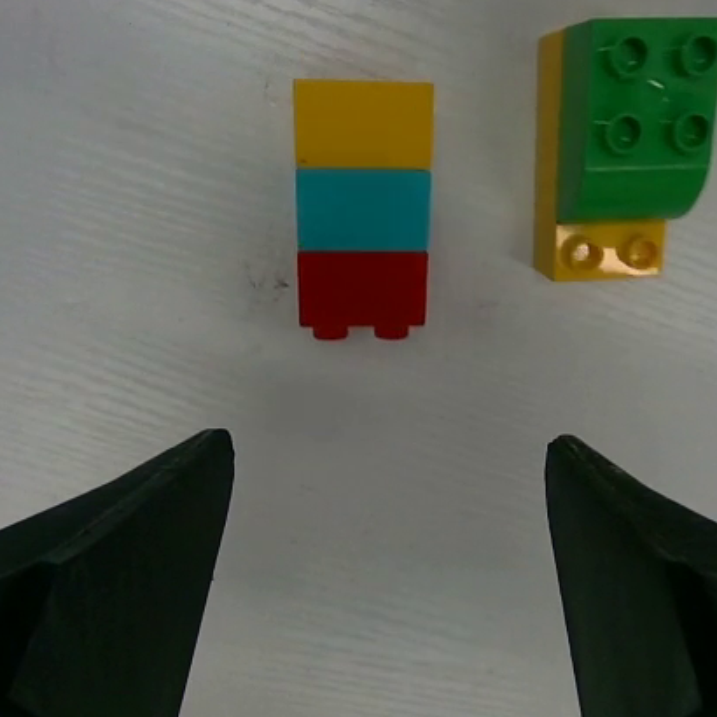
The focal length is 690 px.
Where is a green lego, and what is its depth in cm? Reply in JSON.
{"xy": [639, 95], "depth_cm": 15.6}
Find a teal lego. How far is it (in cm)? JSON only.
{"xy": [348, 208], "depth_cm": 16.3}
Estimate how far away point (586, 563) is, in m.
0.113
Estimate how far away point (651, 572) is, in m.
0.083
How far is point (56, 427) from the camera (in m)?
0.203
